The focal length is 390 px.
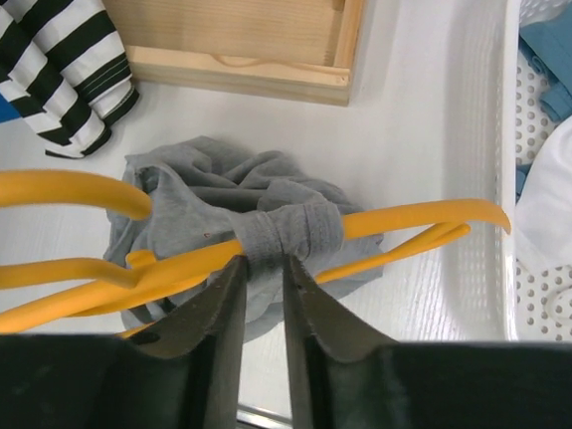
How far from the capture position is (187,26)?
1.340 feet

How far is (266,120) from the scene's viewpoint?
1.285 ft

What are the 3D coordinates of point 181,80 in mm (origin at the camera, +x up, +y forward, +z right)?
(137, 391, -106)

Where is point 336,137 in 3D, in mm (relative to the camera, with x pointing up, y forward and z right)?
(74, 379, 49)

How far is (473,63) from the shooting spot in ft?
1.193

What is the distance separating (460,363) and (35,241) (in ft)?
1.615

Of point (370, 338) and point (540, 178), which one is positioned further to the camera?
point (540, 178)

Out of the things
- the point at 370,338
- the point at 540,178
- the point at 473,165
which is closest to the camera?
the point at 370,338

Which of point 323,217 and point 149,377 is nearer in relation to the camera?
point 149,377

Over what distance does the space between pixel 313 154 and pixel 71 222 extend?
0.902 feet

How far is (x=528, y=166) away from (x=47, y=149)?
48.0 centimetres

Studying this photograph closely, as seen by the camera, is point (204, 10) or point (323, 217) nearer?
point (323, 217)

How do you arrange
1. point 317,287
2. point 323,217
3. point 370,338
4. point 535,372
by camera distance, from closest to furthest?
point 535,372 < point 370,338 < point 317,287 < point 323,217

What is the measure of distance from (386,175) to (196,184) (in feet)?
0.576

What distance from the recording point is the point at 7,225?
43.4 centimetres

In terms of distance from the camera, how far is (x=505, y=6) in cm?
28.0

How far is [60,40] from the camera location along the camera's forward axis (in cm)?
35.3

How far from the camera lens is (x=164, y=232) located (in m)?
0.310

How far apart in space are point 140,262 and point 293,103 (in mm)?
279

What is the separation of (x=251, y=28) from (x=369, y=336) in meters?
0.390

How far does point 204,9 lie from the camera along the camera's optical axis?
0.407m

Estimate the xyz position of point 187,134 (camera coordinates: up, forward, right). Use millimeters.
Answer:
(83, 404, -103)

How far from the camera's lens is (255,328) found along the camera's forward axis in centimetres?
36.9
